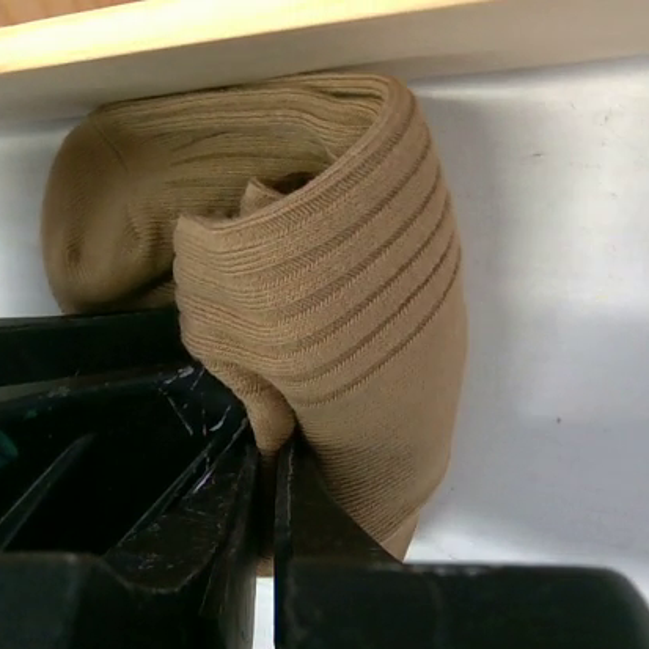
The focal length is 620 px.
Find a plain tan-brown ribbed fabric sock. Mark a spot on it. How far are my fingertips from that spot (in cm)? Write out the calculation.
Where the fingertips would meet: at (272, 450), depth ≈ 14.9 cm
Plain tan-brown ribbed fabric sock: at (289, 197), depth ≈ 10.7 cm
Ahead = object depth - fingertip depth = 10.7 - 14.9 = -4.2 cm
Right of the fingertips ≈ 0.5 cm
Down from the fingertips ≈ -4.9 cm
Distance = sqrt(ahead^2 + right^2 + down^2) = sqrt((-4.2)^2 + 0.5^2 + (-4.9)^2) = 6.5 cm
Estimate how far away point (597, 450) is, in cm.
13.6
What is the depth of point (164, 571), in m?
0.07
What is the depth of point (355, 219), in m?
0.11
